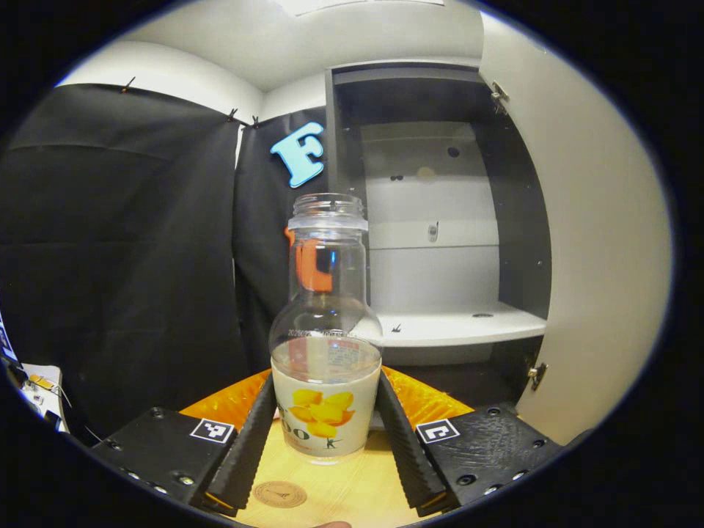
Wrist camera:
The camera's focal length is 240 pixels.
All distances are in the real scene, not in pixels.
How far from the spot at (482,166) is the spot at (202,184)?
0.97 m
Along the viewing direction, how far away is the spot at (202,184)?
0.74 m
Find the depth of the spot at (166,248).
0.62 m
What's the camera depth reading for the spot at (409,146)?
0.55 m
Tell me the distance from the viewpoint to the spot at (265,395).
0.10 m
